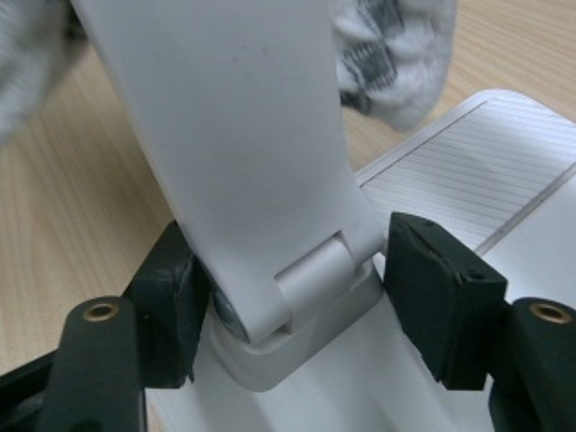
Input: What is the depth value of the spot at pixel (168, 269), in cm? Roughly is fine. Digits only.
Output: 7
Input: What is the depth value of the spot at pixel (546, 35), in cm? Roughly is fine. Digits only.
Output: 22
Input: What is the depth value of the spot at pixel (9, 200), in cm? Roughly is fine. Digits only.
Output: 15
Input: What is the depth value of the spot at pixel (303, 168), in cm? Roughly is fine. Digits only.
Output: 8
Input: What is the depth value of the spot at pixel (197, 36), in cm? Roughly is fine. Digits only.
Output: 6
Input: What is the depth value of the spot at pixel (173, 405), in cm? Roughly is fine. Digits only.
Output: 9
